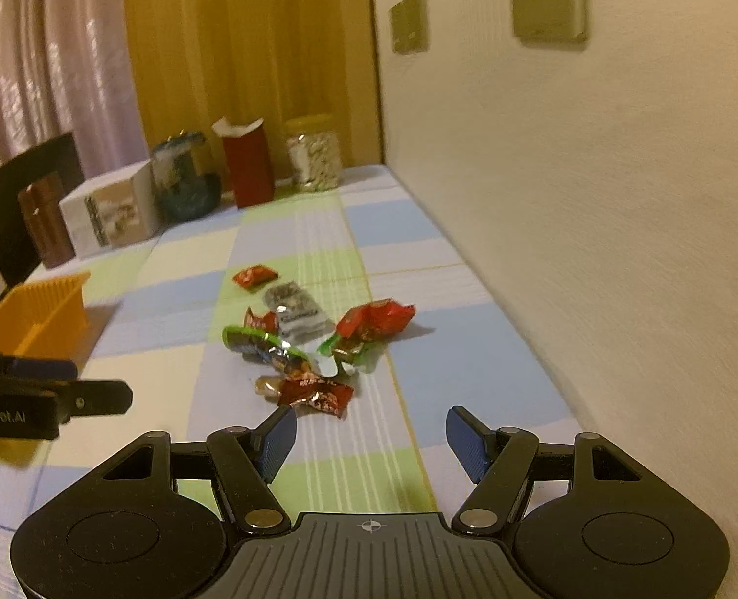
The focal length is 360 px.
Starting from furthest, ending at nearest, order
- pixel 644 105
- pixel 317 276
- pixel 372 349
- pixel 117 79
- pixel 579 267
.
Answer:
pixel 117 79 > pixel 317 276 > pixel 372 349 > pixel 579 267 > pixel 644 105

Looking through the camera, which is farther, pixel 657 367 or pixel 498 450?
pixel 657 367

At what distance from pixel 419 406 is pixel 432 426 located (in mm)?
21

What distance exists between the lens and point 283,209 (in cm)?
61.2

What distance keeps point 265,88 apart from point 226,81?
83 millimetres

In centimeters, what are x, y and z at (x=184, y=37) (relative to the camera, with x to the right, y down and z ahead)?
(-36.8, -53.7, 52.6)

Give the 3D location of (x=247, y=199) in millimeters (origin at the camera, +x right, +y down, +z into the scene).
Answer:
(-223, -187, 635)

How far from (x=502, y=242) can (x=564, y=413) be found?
169 mm

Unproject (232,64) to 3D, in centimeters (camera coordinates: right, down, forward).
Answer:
(-27.1, -47.9, 58.9)

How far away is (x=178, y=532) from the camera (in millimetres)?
46

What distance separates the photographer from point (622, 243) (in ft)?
0.57

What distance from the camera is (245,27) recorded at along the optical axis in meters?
0.55

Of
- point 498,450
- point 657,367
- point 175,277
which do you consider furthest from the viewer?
point 175,277

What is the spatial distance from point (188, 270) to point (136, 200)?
9.23 inches

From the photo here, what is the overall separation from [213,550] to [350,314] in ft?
0.90

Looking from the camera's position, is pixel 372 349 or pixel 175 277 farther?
pixel 175 277

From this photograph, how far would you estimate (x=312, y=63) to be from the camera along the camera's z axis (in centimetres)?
62.4

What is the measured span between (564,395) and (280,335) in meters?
0.25

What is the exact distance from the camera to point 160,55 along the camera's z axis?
20.93 inches

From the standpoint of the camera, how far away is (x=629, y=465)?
0.205 feet

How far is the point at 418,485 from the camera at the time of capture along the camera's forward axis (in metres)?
0.21

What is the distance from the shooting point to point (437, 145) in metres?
0.45

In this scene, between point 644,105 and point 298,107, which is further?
point 298,107
